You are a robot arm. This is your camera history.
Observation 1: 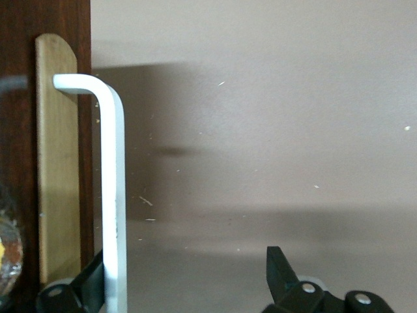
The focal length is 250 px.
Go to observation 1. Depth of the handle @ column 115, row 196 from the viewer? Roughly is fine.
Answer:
118 mm.
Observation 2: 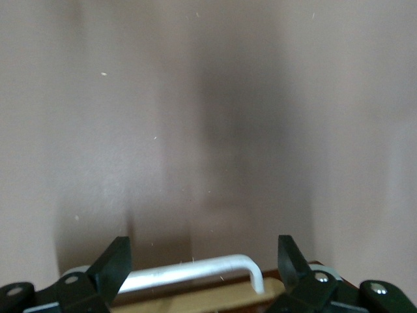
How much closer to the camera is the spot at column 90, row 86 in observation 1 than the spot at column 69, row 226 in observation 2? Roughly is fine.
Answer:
209 mm.
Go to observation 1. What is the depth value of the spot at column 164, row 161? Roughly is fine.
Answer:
271 mm.
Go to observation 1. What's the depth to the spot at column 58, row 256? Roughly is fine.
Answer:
125 mm.
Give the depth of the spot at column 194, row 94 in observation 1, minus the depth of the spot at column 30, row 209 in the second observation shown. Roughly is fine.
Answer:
-54 mm.
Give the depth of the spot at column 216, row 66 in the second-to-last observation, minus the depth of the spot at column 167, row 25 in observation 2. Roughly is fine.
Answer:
-77 mm.
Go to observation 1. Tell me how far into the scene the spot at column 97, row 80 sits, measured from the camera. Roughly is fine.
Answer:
118 mm.
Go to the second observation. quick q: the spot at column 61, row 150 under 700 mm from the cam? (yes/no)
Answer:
Yes.
